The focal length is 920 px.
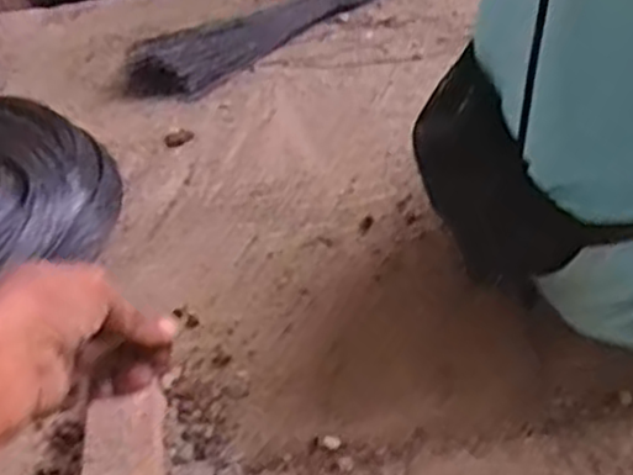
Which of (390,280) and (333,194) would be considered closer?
(390,280)

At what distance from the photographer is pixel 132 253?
0.86m

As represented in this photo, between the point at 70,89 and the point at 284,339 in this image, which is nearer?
the point at 284,339

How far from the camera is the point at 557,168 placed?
0.62 metres

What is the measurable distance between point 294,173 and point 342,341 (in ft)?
0.72

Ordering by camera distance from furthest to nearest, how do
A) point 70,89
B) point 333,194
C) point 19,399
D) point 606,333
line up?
point 70,89 → point 333,194 → point 606,333 → point 19,399

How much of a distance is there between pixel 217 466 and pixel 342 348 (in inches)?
5.74

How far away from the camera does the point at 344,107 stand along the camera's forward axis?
99.4cm

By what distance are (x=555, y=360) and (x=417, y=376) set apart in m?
0.11

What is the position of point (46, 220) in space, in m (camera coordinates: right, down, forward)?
(-0.235, -0.015, 0.814)

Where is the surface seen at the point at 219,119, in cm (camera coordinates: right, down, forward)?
(-10.4, -12.6, 98.6)

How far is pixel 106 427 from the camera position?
684mm

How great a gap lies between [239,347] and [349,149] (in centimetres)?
26.1

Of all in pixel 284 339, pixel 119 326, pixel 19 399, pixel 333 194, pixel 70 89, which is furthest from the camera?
pixel 70 89

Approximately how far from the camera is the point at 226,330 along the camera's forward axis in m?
0.79

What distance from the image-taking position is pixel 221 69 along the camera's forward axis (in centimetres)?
103.8

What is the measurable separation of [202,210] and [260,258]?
0.09 meters

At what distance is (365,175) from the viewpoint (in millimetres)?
907

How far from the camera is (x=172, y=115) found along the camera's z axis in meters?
0.99

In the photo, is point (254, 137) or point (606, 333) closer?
point (606, 333)

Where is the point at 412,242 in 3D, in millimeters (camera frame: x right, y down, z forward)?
(89, 5, 840)

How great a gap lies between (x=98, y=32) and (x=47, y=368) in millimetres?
793

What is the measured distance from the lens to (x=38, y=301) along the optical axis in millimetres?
413
